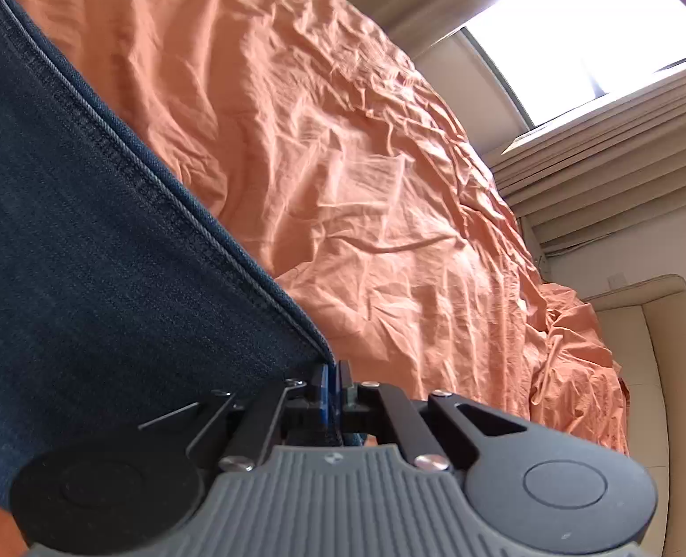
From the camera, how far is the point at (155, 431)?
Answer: 2.3 inches.
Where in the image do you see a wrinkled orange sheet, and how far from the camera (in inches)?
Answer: (383, 190), 14.0 inches
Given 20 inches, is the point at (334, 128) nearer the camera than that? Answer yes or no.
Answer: Yes.
